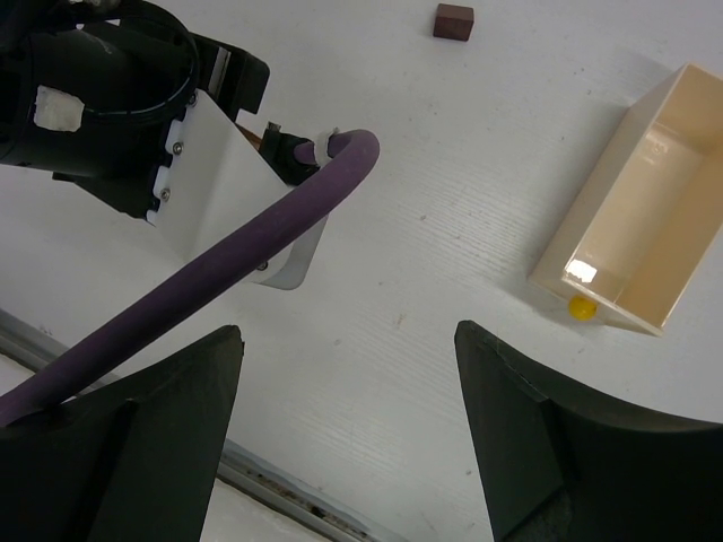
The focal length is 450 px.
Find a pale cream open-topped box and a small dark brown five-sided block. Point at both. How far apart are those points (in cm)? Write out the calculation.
Pale cream open-topped box: at (634, 237), depth ≈ 35.1 cm
Small dark brown five-sided block: at (455, 19), depth ≈ 34.3 cm
Gap in the image plane ≈ 22.1 cm
Depth gap = 35.1 − 34.3 = 0.8 cm
Distance = √(gap in the image plane² + depth gap²) = √(22.1² + 0.8²) = 22.1 cm
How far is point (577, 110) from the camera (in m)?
0.359
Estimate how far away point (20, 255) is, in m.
0.383
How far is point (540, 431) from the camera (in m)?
0.078
